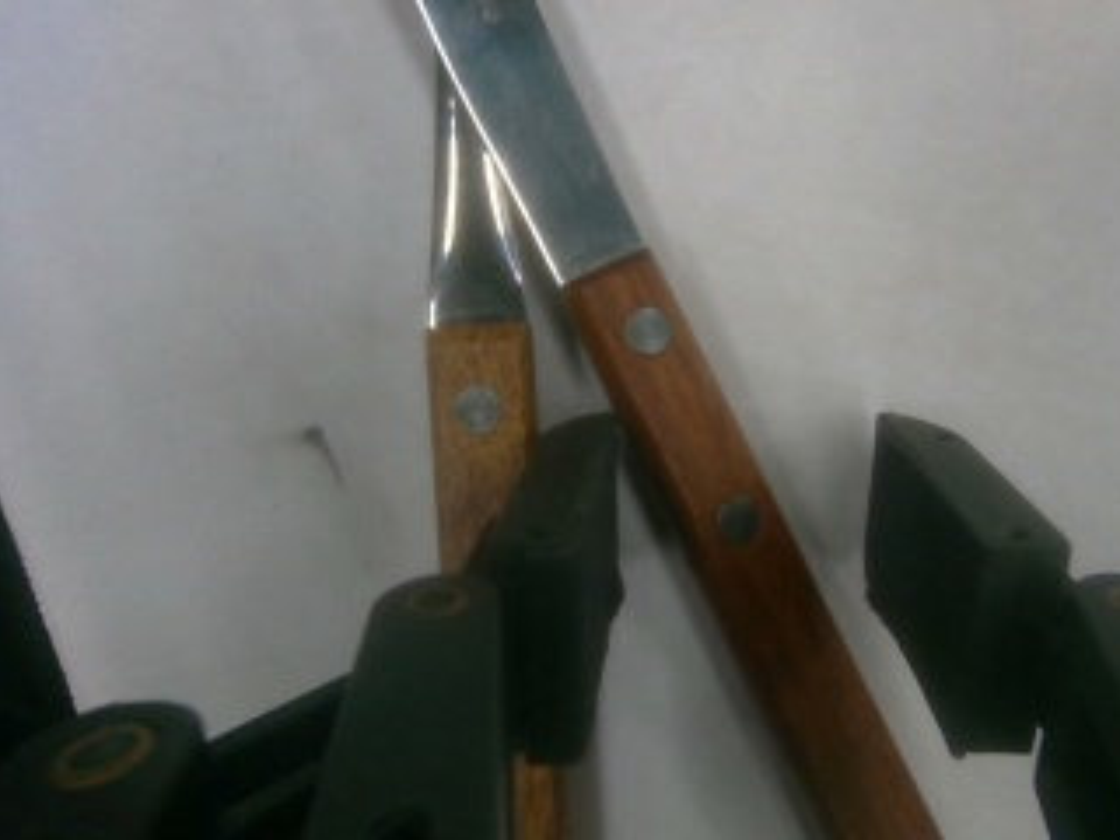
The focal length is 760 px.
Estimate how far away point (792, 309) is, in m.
0.111
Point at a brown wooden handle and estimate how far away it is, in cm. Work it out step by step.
Position in the image: (656, 376)
Edges: (704, 583), (792, 540)
Apparent size = sqrt((792 - 704)**2 + (583 - 540)**2) = 98 px
Real size ~ 1.3 cm
Depth = focal length * real size / apparent size = 760 * 1.3 / 98 = 10.1 cm
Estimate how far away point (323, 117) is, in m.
0.105
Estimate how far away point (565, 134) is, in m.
0.099
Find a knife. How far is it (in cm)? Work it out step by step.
Position in the image: (491, 36)
Edges: (634, 439), (722, 396)
Apparent size = sqrt((722 - 634)**2 + (439 - 396)**2) = 98 px
Real size ~ 1.3 cm
Depth = focal length * real size / apparent size = 760 * 1.3 / 98 = 10.1 cm
